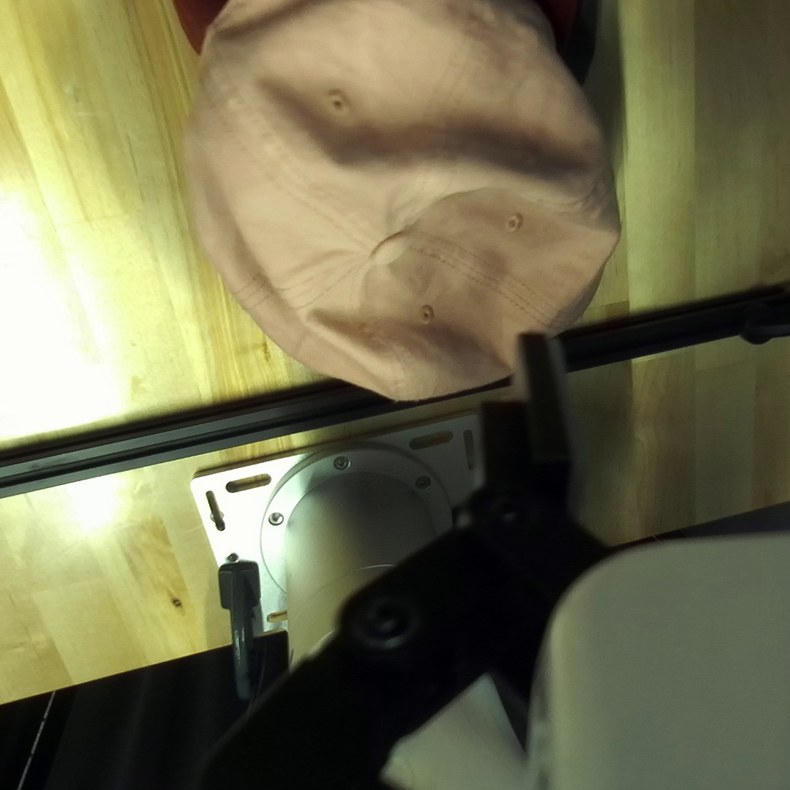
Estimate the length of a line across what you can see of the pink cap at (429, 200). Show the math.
Actual size ≈ 17.6 cm
Edge pixels: (191, 200), (614, 200)
Apparent size = 614 - 191 = 423 px
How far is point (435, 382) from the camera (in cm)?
35.5
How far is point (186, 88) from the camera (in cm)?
40.2
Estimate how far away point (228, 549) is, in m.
0.509
